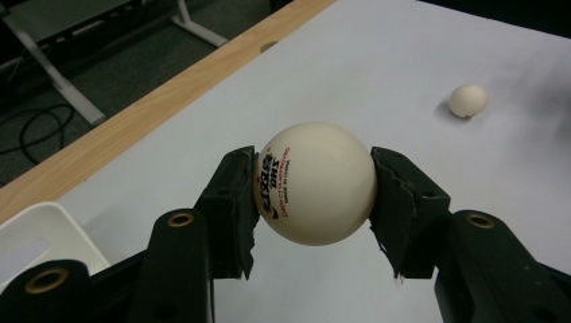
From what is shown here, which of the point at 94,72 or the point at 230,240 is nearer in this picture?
the point at 230,240

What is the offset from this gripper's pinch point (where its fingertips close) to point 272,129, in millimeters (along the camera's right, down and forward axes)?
(-26, -48, 254)

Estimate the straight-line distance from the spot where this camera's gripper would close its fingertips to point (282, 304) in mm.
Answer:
174

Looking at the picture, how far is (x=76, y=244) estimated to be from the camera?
239 millimetres

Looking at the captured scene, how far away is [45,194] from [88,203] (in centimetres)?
8.8

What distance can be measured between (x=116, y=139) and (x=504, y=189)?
1.565 ft

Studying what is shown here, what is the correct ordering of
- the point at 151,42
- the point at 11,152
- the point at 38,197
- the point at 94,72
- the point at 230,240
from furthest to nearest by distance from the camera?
the point at 151,42 → the point at 94,72 → the point at 11,152 → the point at 38,197 → the point at 230,240

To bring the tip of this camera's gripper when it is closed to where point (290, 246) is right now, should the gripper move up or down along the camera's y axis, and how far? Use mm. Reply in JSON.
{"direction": "down", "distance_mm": 73}

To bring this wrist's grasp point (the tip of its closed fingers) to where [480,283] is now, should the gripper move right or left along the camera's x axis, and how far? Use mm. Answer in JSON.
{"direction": "right", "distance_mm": 27}

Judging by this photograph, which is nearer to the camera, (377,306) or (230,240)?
(230,240)

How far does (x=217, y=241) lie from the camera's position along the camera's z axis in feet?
0.253

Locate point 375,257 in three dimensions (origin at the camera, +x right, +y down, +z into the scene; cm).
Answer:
(8.1, 8.7, 26.5)

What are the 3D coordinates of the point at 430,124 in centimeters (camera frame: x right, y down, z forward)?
(17.8, -4.6, 35.8)

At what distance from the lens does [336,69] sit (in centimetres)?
43.5

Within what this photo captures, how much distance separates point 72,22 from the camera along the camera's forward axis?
4.616 feet

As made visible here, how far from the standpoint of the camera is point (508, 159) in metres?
0.321

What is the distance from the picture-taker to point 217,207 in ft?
0.244

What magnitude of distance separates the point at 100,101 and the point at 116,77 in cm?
18.9

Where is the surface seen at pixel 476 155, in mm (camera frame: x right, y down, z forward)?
(214, -7, 327)

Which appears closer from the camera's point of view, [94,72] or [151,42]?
[94,72]

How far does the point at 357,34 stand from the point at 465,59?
0.169m

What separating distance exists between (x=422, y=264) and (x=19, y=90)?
2.073 m

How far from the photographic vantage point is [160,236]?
0.214 ft

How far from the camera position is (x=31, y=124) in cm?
137.0

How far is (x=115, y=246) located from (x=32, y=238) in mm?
75

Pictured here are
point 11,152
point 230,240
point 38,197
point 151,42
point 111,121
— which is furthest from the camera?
point 151,42

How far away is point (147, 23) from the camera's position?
1871 millimetres
